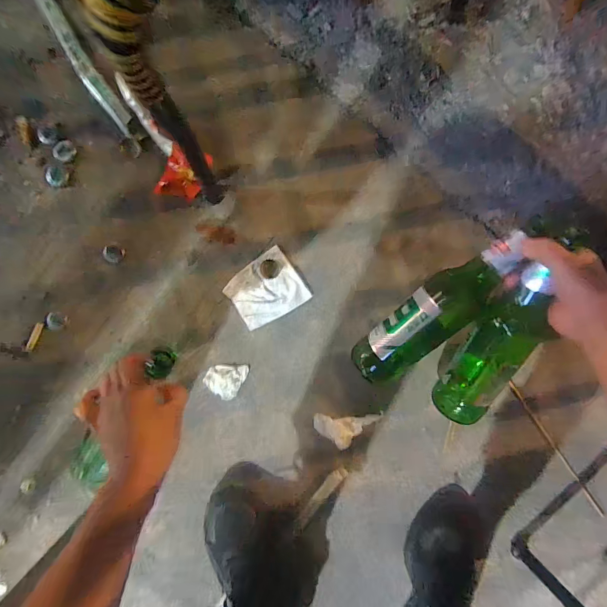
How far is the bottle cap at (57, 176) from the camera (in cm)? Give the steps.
Edge pixels: (44, 176), (70, 176)
True size ≈ 3.5 cm
Size in the image = 70 - 44 = 26 px
Focal length ≈ 340 px
Distance from the camera = focal length · true size / size in the image = 340 · 3.5 / 26 = 45.8 cm
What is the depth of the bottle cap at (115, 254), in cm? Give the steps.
Edge pixels: (102, 254), (125, 254)
True size ≈ 3.2 cm
Size in the image = 125 - 102 = 23 px
Distance from the camera = focal length · true size / size in the image = 340 · 3.2 / 23 = 47.3 cm
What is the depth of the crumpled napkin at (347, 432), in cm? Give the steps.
Edge pixels: (313, 417), (381, 418)
True size ≈ 9.9 cm
Size in the image = √((381 - 313)² + (418 - 417)²) = 68 px
Distance from the camera = focal length · true size / size in the image = 340 · 9.9 / 68 = 49.5 cm
